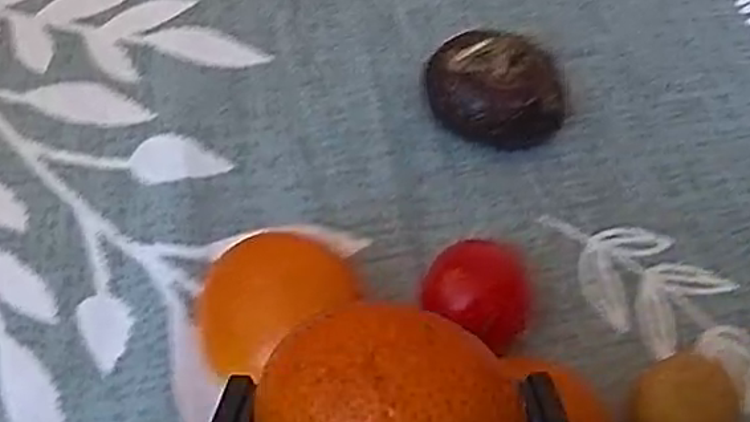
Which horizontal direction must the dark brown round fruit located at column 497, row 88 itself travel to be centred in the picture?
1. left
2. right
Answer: 1
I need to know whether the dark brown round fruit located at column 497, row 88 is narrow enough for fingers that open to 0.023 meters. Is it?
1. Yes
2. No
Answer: 2
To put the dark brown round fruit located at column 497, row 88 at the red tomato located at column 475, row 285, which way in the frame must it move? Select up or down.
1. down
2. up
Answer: 1
